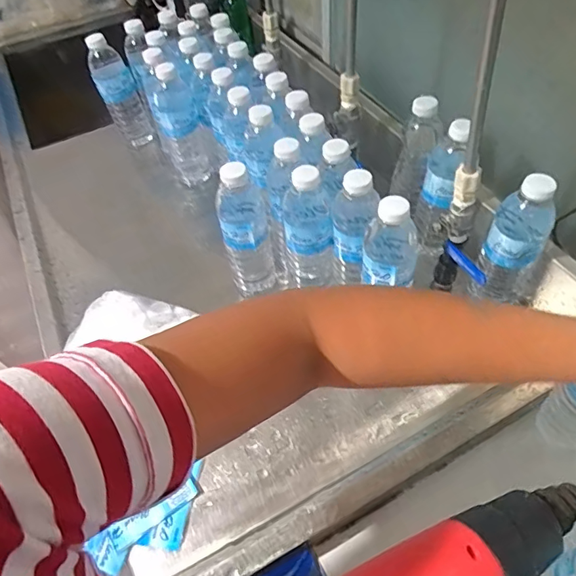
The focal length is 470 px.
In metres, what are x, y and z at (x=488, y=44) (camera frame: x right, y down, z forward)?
(0.172, -0.209, 0.405)

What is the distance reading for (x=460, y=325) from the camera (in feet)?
1.004

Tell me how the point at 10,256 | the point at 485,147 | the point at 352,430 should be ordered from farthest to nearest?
the point at 10,256, the point at 485,147, the point at 352,430

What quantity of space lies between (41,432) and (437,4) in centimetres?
92.5

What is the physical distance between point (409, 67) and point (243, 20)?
1.333ft

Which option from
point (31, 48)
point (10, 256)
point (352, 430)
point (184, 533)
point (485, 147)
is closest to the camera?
point (184, 533)

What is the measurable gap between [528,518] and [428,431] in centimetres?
18.1

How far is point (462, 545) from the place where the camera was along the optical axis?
32.0 cm

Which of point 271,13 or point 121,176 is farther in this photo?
point 121,176

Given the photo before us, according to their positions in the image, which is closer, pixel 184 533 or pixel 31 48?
pixel 184 533

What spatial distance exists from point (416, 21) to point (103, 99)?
597mm

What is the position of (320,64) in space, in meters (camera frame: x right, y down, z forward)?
(0.066, -0.455, 0.959)

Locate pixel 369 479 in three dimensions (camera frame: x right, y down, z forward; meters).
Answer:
(0.089, 0.212, 0.520)

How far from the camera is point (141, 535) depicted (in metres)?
0.496

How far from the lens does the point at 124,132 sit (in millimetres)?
989

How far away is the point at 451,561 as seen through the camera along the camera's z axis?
12.20 inches

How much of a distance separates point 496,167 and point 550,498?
46.1 cm

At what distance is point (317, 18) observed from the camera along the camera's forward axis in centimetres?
102.6

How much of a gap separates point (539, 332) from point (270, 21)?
2.426 ft

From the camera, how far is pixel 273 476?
53.0 centimetres

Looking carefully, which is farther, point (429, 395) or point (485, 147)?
point (485, 147)

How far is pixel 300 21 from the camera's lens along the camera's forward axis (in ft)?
3.895

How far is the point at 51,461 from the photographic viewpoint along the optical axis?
7.94 inches
